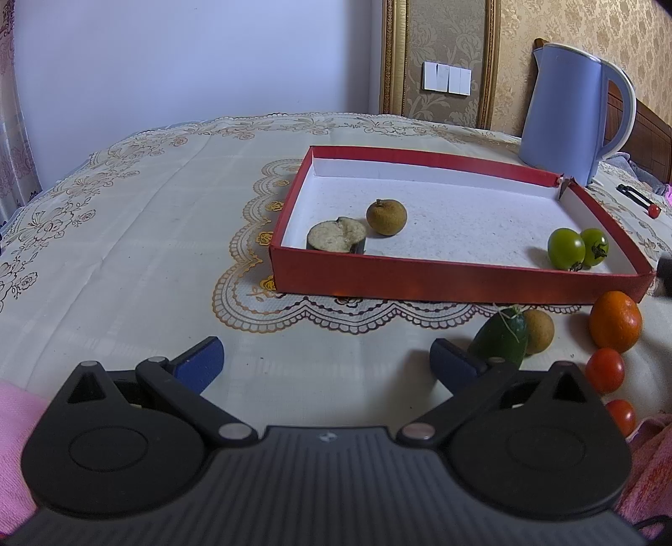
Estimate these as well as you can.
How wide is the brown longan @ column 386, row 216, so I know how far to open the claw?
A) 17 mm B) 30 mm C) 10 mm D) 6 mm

B)

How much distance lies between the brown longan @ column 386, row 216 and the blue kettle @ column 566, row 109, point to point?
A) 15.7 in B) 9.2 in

A)

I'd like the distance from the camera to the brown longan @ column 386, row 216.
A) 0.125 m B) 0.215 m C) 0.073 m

B)

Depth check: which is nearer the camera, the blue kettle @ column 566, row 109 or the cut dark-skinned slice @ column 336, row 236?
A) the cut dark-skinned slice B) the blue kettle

A)

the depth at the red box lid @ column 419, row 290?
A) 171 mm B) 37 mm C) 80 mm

A)

